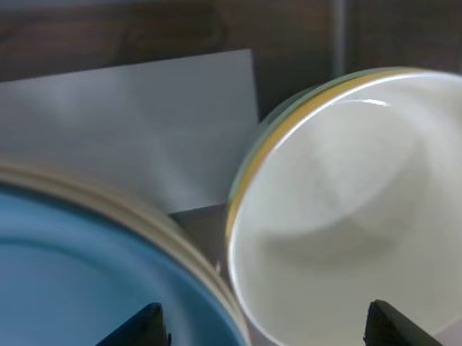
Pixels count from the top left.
1. Along the tool's pointing axis, how far past the tip is the white bowl @ 409,124? Answer in centimeters.
8.9cm
2. How much distance separates the camera from the blue plate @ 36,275? Answer in centimeters.
15.2cm
3. Could you work out how far sideways the hand has to go to line up with the white bowl @ 409,124? Answer in centimeters.
6.3cm to the right
4. in gripper-cam coordinates, is the white bowl @ 409,124 an up move or a down move?
up
5. How much left-right adjustment before the fingers are lined up with the blue plate? Answer in centimeters.
9.9cm to the left
